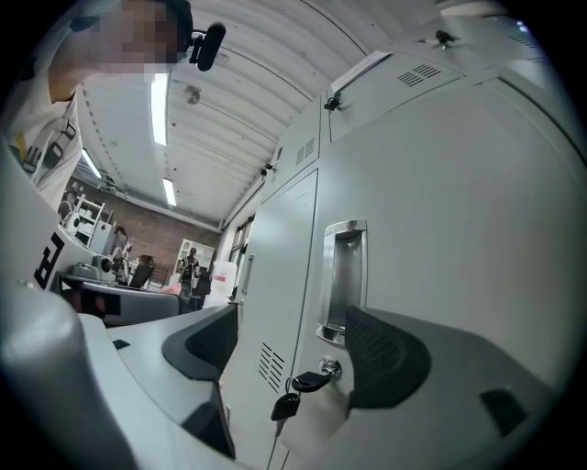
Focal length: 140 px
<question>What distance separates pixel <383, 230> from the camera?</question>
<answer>The range from the camera to pixel <383, 230> is 10.8 centimeters.</answer>
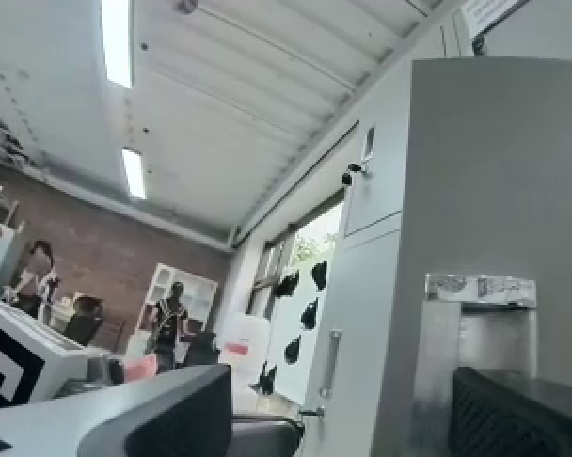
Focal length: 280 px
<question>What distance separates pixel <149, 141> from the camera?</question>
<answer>The range from the camera to pixel <149, 141> is 313.2 centimeters.</answer>
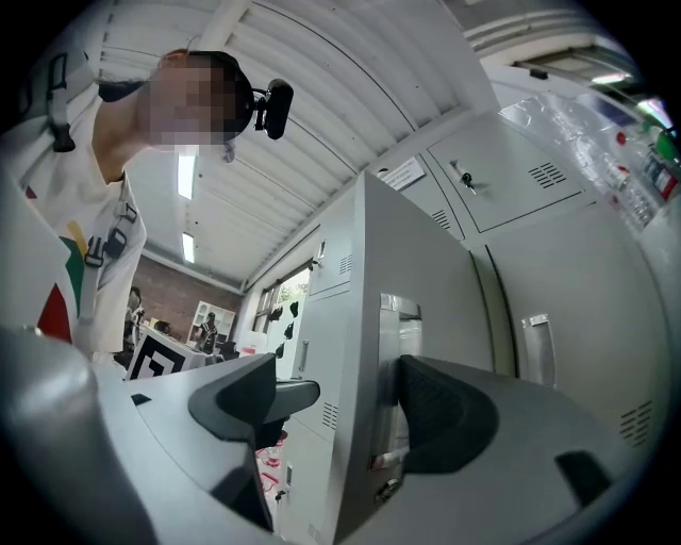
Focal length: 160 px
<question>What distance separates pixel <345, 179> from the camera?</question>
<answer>The range from the camera to pixel <345, 179> is 163.7 centimeters.</answer>
